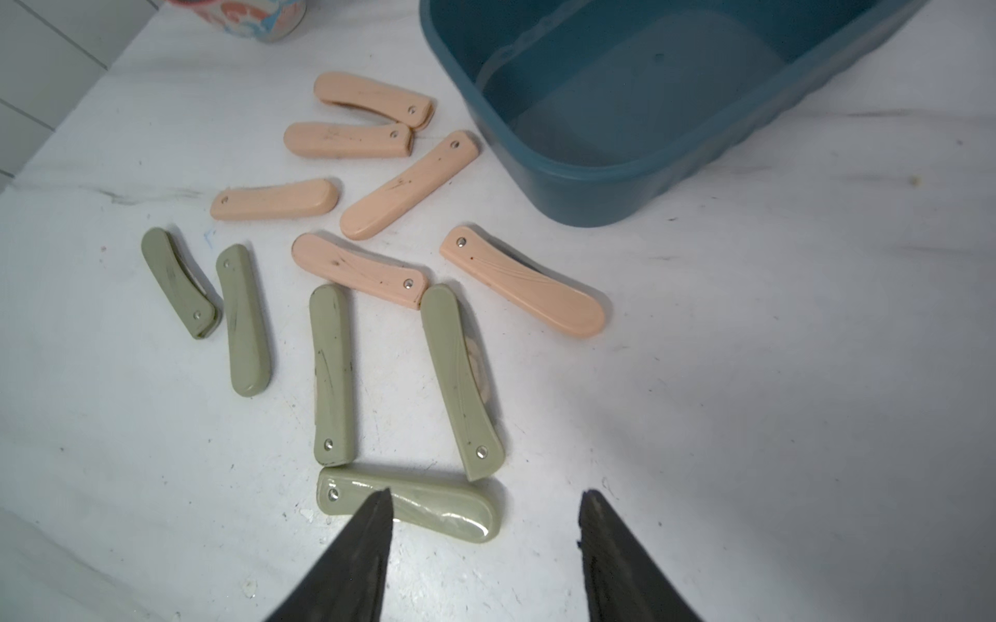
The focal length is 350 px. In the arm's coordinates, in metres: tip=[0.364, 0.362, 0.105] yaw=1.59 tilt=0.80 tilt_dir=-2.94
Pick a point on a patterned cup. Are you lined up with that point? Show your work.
Patterned cup: at (244, 22)
Spot straight below the gripper: (517, 475)
Error right in the picture ≈ -0.194 m
Error up in the picture ≈ 0.293 m
Picture right, in the arm's axes = (cos(yaw), sin(yaw)) = (cos(1.59), sin(1.59)) = (-0.019, 1.000)
Picture up, in the arm's axes = (-sin(yaw), cos(yaw)) = (-1.000, -0.019)
Move = error right × picture right + error up × picture up = -0.194 × (-0.019, 1.000) + 0.293 × (-1.000, -0.019) = (-0.289, -0.200) m
New position = tip + move = (0.364, 0.362) + (-0.289, -0.200) = (0.075, 0.162) m
Length of the move = √((-0.289)² + (-0.200)²) = 0.351 m
Lined up (within 0.02 m)? 0.351 ≥ 0.02, so no
